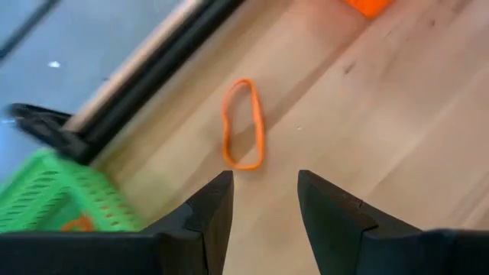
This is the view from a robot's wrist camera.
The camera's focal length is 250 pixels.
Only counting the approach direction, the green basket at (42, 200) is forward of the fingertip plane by 2.6 inches.
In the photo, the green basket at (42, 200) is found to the left of the gripper.
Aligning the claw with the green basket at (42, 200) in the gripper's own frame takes 6.7 inches left and 2.2 inches down.
